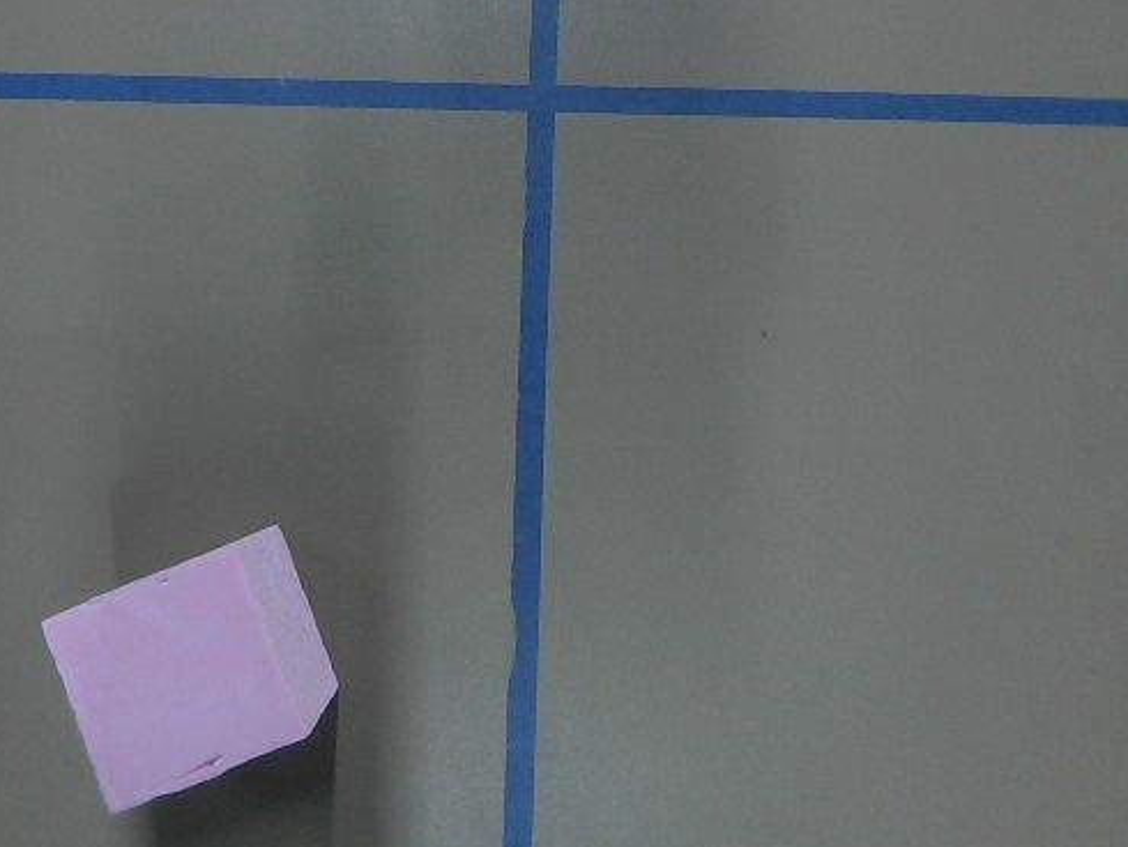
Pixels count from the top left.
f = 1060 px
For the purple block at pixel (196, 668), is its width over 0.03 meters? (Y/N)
Y.
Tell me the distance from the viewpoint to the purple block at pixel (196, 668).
Somewhere near 0.310 meters.
